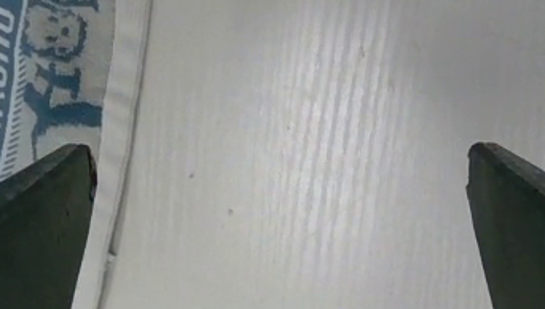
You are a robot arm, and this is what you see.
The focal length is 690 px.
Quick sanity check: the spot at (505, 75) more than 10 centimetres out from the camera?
yes
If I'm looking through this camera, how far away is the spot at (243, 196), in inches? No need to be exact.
10 inches
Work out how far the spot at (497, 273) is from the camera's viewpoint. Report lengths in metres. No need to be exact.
0.13 metres
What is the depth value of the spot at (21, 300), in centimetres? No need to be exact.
11 centimetres
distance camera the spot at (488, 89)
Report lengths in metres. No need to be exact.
0.21 metres
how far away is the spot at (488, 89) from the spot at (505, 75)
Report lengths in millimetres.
7 millimetres
